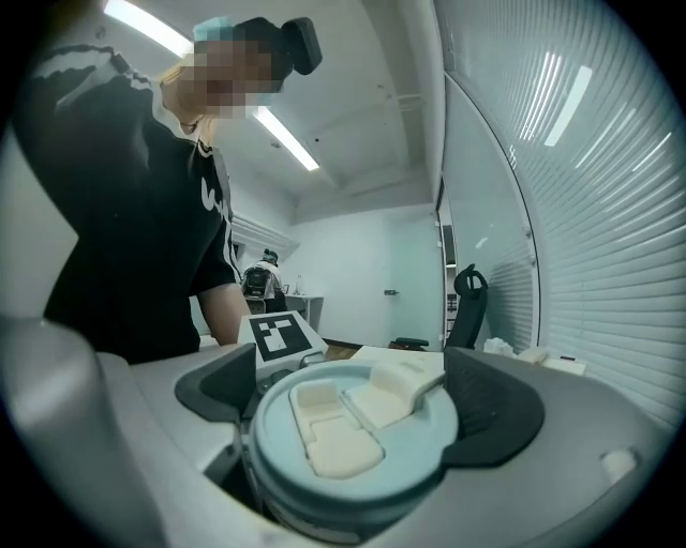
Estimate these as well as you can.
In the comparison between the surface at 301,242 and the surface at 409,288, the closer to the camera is the surface at 409,288.
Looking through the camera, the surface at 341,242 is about 2.98m away.
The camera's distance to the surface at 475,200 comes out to 0.81m.
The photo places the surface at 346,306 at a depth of 2.77m.
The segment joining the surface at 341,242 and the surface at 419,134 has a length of 2.28m.
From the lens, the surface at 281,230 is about 3.41m away.
